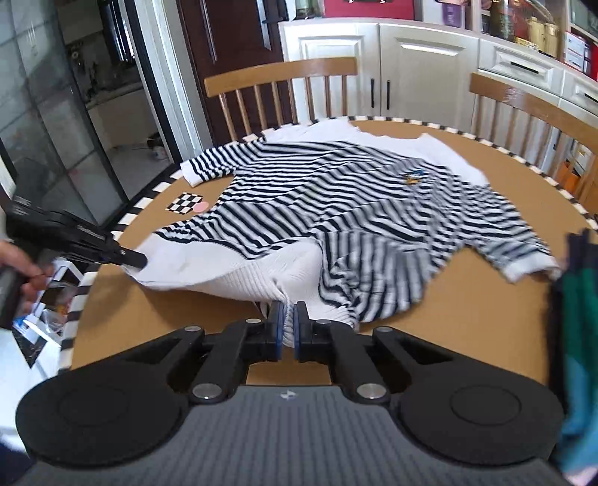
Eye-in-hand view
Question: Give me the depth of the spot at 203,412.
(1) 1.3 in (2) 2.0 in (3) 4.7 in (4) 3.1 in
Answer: (2) 2.0 in

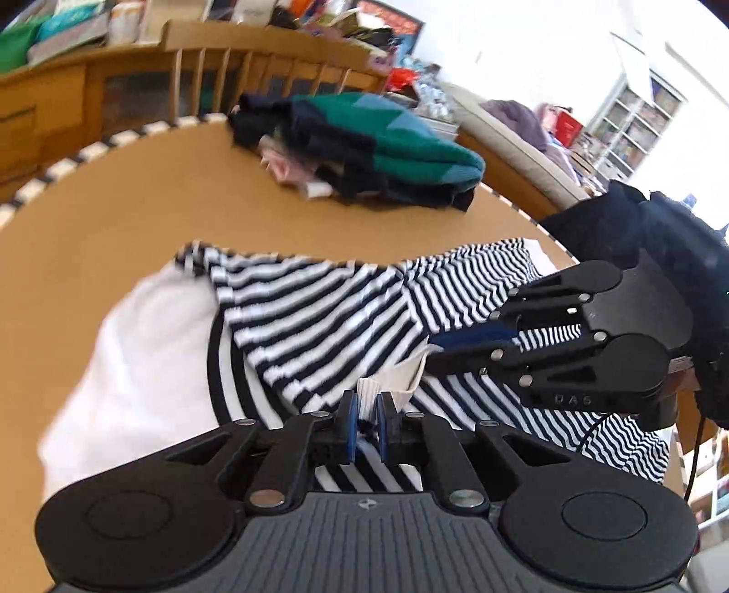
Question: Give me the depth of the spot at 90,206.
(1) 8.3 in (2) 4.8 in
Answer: (1) 8.3 in

